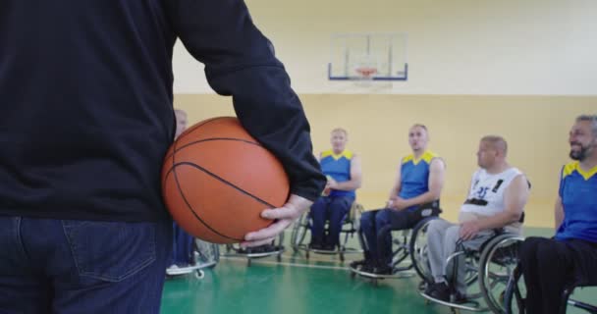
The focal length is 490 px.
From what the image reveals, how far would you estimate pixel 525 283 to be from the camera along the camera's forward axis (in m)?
2.52

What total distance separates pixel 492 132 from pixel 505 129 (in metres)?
0.21

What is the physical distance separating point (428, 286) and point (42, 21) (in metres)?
3.16

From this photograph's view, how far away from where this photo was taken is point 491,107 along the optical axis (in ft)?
26.5

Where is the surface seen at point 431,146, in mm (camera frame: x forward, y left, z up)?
(8305, -2249, 174)

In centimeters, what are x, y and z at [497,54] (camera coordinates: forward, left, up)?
(795, -322, 166)

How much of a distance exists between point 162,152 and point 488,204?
2.92m

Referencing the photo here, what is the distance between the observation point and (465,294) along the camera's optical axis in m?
3.24

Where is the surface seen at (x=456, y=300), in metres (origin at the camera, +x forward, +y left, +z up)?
(3.19, -1.02, -0.93)

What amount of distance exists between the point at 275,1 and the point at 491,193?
20.8 feet

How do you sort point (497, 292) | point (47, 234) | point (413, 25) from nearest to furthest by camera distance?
1. point (47, 234)
2. point (497, 292)
3. point (413, 25)

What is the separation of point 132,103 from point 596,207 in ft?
8.52

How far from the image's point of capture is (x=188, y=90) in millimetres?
9070

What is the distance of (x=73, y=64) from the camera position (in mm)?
792

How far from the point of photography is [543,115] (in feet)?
26.0

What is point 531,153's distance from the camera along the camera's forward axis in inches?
314

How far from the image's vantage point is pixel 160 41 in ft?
2.84

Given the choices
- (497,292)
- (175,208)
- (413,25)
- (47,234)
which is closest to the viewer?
(47,234)

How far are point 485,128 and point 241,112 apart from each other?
789 cm

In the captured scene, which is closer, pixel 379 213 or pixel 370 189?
pixel 379 213

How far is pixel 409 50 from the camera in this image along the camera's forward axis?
8.23 m

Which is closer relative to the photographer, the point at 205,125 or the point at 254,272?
the point at 205,125

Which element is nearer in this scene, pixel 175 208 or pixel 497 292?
pixel 175 208
